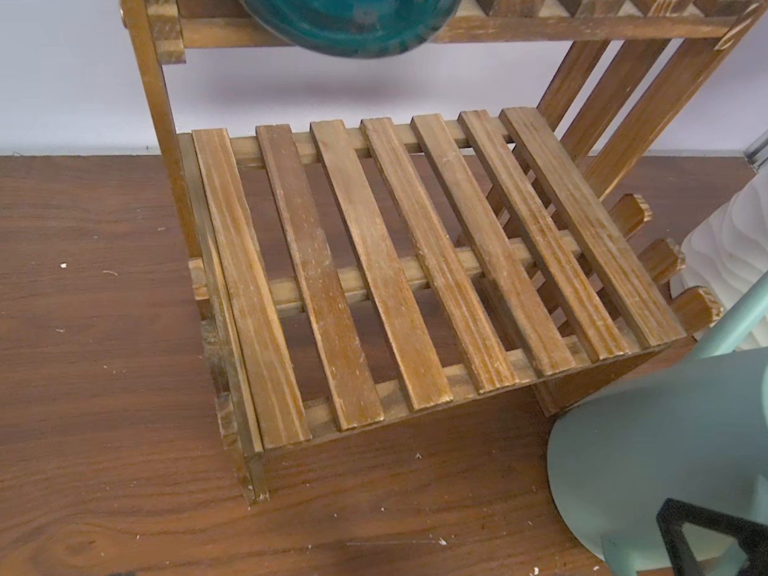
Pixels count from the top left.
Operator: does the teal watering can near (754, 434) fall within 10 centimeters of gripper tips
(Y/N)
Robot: N
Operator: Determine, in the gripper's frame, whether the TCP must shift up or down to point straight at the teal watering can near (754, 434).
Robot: down
